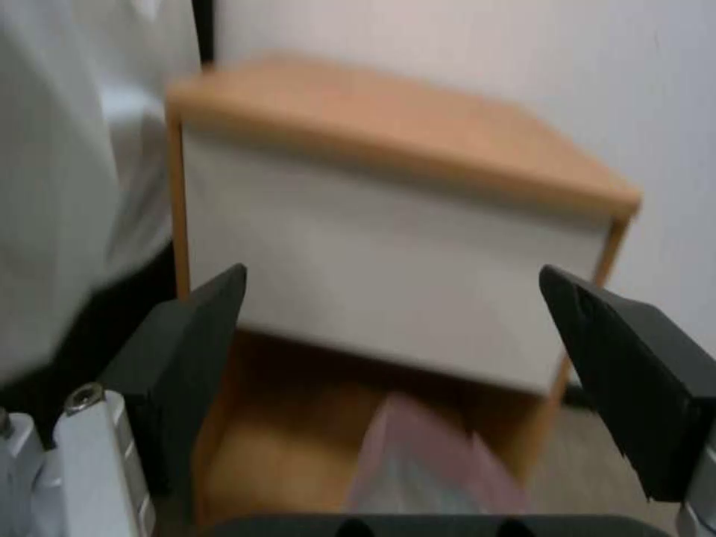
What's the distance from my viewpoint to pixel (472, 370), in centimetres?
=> 35.4
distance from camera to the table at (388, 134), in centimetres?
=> 27.6
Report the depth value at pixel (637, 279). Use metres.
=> 0.664
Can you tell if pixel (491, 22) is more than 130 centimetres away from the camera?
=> nope
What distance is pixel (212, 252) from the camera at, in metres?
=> 0.328
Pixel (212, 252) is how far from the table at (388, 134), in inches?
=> 6.9
